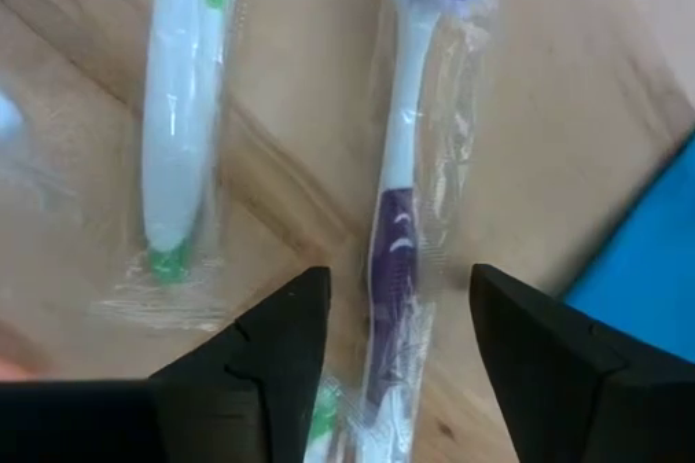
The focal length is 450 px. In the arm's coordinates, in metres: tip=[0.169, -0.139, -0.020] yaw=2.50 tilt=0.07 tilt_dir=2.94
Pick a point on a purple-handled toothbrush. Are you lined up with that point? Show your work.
Purple-handled toothbrush: pixel (396, 230)
Going straight down, the gripper lands at: (407, 287)
Error right in the image ≈ -0.005 m
Error up in the image ≈ 0.019 m
Image right, in the arm's axes = (cos(yaw), sin(yaw)) = (cos(2.50), sin(2.50)) = (-0.801, 0.598)
Image up, in the arm's axes = (-sin(yaw), cos(yaw)) = (-0.598, -0.801)
Move = error right × image right + error up × image up = -0.005 × (-0.801, 0.598) + 0.019 × (-0.598, -0.801) = (-0.007, -0.018) m
Goal = tip + move = (0.169, -0.139) + (-0.007, -0.018) = (0.162, -0.157) m
Length of the move = √((-0.007)² + (-0.018)²) = 0.019 m
Lined up (within 0.02 m)? 0.019 < 0.02, so yes
